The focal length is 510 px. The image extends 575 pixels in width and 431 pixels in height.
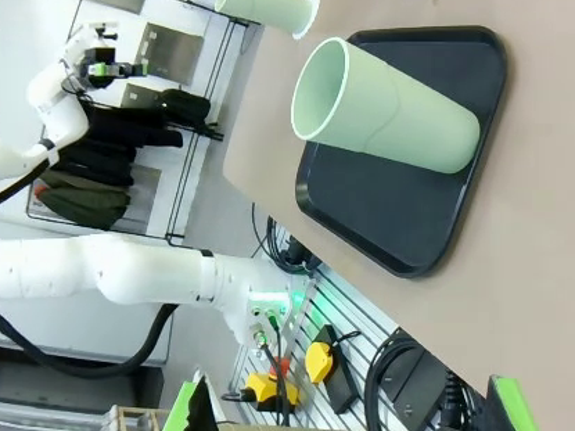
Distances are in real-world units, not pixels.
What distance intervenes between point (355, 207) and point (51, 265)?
526 millimetres

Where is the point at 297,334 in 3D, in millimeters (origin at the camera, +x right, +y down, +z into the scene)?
(15, 203, 846)

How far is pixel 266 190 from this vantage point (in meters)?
0.817

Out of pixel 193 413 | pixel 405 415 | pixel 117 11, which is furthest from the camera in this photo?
pixel 117 11

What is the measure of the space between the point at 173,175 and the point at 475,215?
3136 millimetres

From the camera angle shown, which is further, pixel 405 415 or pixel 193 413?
pixel 405 415

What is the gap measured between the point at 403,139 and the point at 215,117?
310.5cm

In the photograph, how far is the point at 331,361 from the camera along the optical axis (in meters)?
0.723

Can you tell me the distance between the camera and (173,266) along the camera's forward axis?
0.844 metres

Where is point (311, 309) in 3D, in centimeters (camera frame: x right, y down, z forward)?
(3.8, 15.7, 83.2)

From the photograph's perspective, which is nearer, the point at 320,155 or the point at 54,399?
the point at 320,155

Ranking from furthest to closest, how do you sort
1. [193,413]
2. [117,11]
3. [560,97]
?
[117,11]
[560,97]
[193,413]

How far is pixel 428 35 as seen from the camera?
506mm

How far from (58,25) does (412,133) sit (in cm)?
311.5

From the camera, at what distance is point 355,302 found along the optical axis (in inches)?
28.29

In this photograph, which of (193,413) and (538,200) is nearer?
(193,413)

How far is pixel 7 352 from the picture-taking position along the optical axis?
363.7 centimetres

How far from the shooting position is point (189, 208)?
11.634 feet

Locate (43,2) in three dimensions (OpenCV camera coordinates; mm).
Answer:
(-1543, -1355, 2744)

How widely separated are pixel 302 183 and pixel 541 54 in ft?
1.253

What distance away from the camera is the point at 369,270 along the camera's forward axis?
1.821ft

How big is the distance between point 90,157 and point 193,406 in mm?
3175

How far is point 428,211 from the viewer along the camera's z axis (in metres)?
0.469
